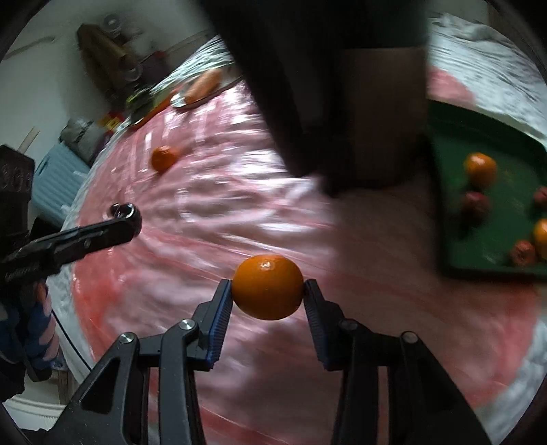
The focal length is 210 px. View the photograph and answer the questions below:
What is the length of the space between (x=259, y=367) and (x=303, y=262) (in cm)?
8.8

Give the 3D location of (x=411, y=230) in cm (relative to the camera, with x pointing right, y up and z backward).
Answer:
(12.7, -0.1, -15.5)

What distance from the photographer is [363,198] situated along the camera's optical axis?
0.188m

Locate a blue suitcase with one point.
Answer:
(56,181)

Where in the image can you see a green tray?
(479, 236)

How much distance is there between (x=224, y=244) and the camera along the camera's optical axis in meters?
0.191

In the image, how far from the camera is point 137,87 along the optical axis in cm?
140.1

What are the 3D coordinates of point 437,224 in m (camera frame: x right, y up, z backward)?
(0.153, 0.005, -0.145)

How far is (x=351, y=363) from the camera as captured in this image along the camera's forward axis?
5.4 cm

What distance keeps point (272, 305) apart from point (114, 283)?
22.1 centimetres

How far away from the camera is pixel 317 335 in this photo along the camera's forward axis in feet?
0.259

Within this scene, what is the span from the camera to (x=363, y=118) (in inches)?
4.92

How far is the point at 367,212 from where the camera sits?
0.178m

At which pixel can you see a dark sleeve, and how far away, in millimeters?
[342,85], 104 millimeters

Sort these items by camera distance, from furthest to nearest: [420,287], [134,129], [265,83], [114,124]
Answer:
[114,124], [134,129], [420,287], [265,83]

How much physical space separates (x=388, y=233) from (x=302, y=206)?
0.273ft

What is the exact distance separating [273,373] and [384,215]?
160 mm

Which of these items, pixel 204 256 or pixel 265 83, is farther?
pixel 204 256

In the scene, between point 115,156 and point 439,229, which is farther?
point 115,156

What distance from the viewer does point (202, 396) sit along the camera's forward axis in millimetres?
121
